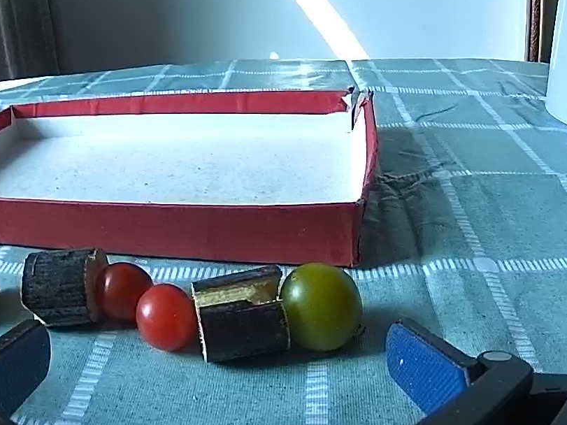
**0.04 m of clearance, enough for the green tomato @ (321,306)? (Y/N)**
Y

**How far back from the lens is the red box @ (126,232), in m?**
~0.266 m

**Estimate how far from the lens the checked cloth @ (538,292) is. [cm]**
~21.4 cm

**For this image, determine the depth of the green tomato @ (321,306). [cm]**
~19.0 cm

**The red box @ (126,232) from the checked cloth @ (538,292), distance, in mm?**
~208 mm

